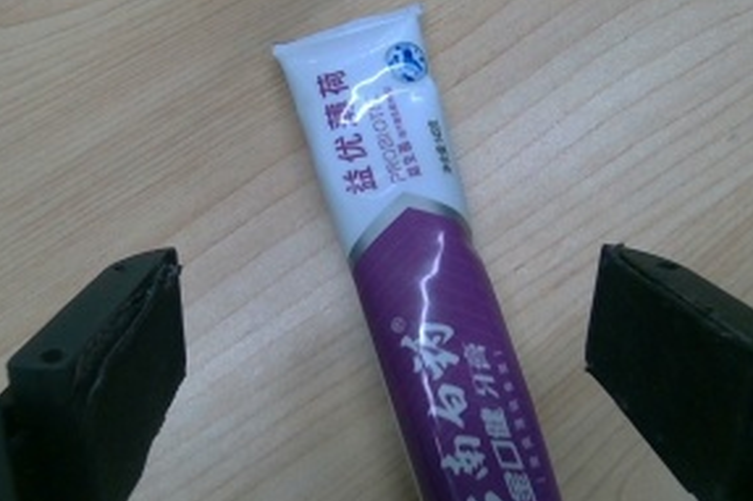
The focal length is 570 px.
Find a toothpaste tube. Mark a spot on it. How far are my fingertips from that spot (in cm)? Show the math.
Where the fingertips would meet: at (376, 287), depth ≈ 11.4 cm
Toothpaste tube: at (358, 66), depth ≈ 16.1 cm
Forward = object depth - fingertip depth = 16.1 - 11.4 = 4.7 cm
Right of the fingertips ≈ -0.1 cm
Down from the fingertips ≈ -5.9 cm
Straight-line distance = √(forward² + right² + down²) = √(4.7² + (-0.1)² + (-5.9)²) = 7.5 cm
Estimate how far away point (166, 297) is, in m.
0.09
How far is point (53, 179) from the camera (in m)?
0.18
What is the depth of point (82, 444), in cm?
6.6
